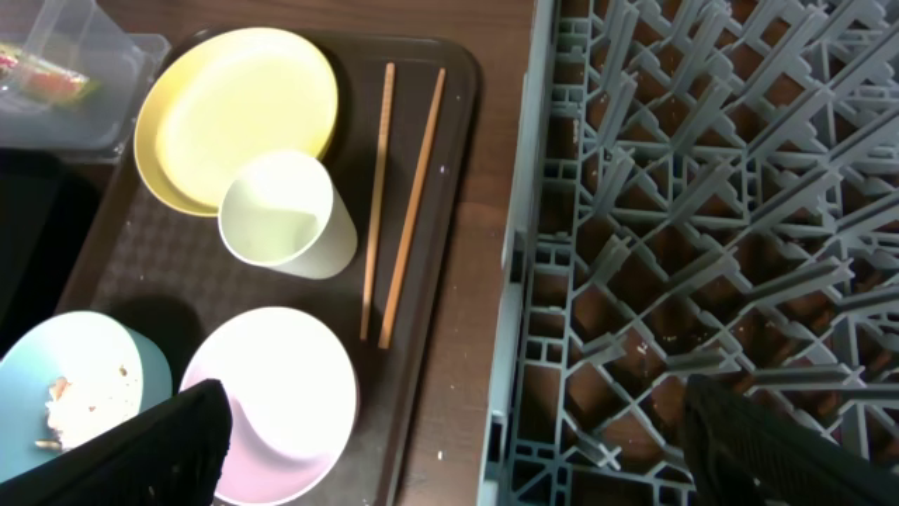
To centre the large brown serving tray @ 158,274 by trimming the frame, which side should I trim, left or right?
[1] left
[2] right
2
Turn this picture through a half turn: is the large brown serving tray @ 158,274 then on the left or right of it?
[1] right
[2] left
1
